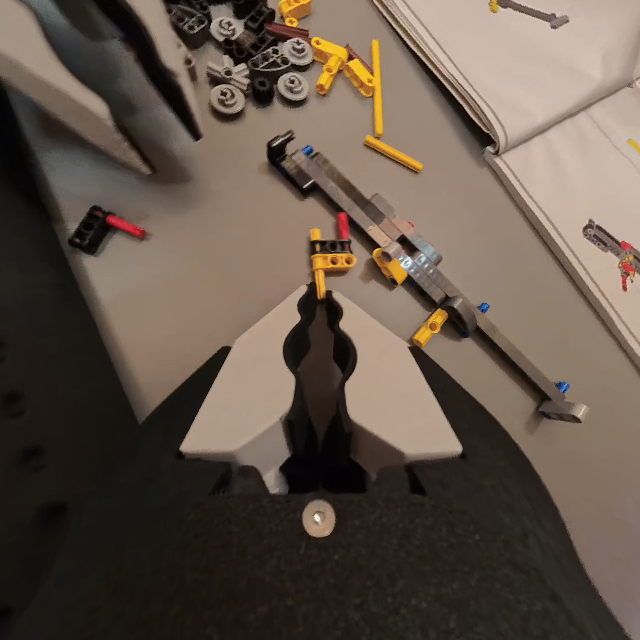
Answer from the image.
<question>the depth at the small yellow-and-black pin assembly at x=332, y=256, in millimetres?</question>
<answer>149 millimetres</answer>
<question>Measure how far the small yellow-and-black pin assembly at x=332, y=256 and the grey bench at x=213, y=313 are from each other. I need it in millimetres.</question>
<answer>67 millimetres</answer>
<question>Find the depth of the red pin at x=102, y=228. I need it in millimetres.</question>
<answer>138 millimetres</answer>
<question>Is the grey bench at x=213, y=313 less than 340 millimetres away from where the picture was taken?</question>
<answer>yep</answer>
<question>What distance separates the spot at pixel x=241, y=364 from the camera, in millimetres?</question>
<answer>89 millimetres</answer>
